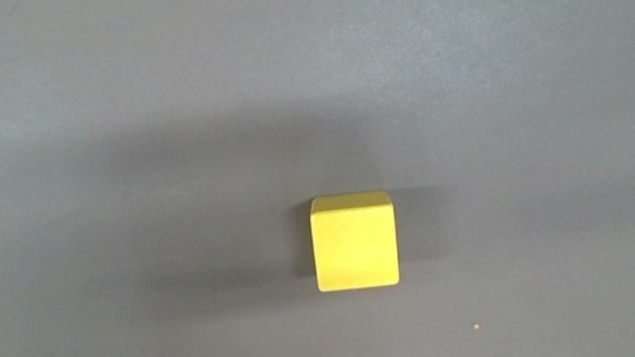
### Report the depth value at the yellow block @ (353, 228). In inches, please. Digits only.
12.1

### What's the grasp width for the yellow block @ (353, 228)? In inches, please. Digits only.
1.9

